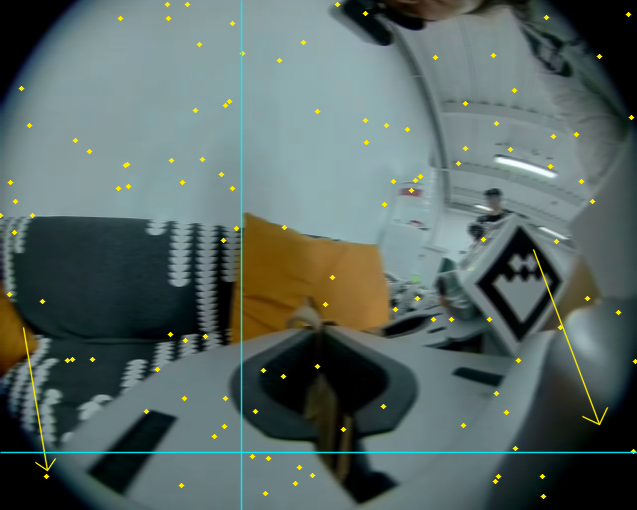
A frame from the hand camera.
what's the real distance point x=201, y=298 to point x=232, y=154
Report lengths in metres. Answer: 0.449 meters.
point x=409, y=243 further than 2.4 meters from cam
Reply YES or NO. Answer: NO.
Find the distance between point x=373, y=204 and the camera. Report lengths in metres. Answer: 1.017 meters.
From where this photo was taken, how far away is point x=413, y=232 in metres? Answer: 1.005 meters.
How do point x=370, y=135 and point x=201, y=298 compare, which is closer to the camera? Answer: Point x=201, y=298.
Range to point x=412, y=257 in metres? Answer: 1.024 meters.
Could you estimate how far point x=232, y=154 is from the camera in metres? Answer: 0.394 meters.
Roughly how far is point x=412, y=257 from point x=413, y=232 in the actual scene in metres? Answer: 0.186 meters.
